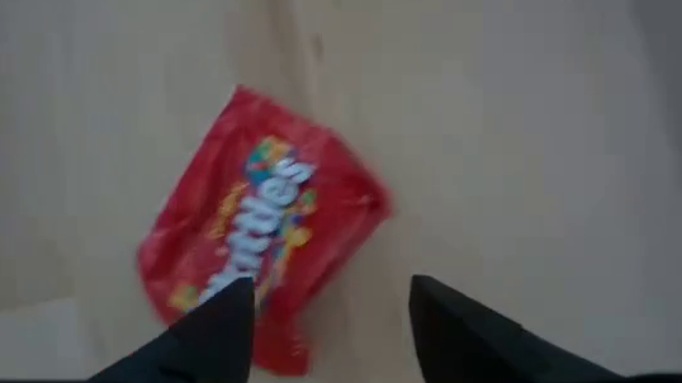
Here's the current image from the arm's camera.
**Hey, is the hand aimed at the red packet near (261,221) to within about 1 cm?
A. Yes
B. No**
B.

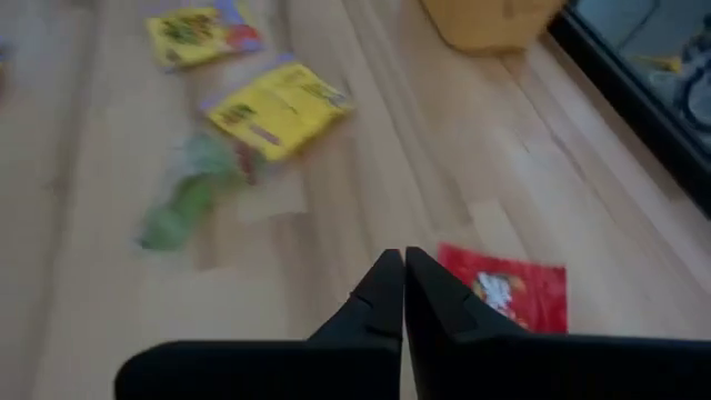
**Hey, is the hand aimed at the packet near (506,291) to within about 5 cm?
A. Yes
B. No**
B.

